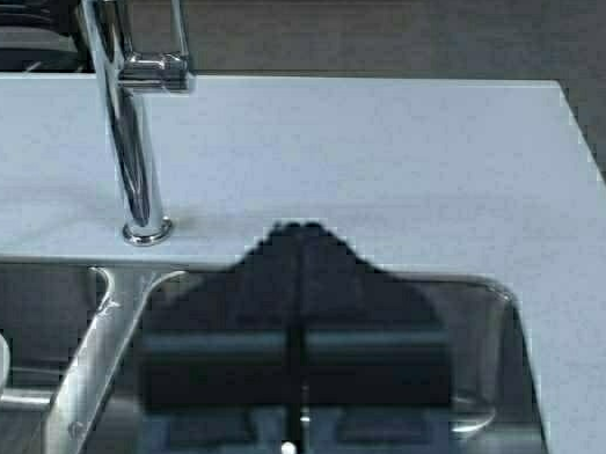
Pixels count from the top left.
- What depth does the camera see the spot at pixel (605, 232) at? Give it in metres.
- Around 0.787 m
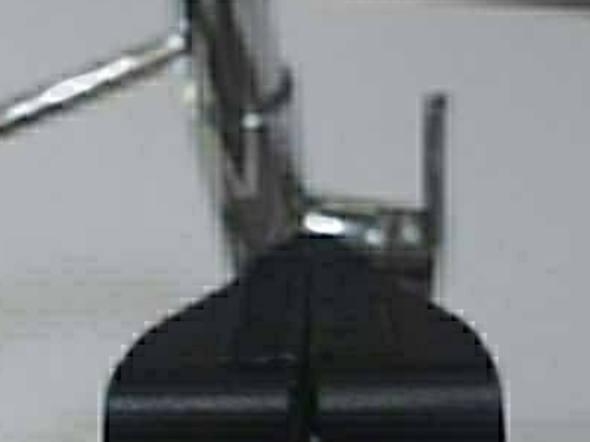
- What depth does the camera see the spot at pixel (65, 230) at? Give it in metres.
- Around 0.656 m
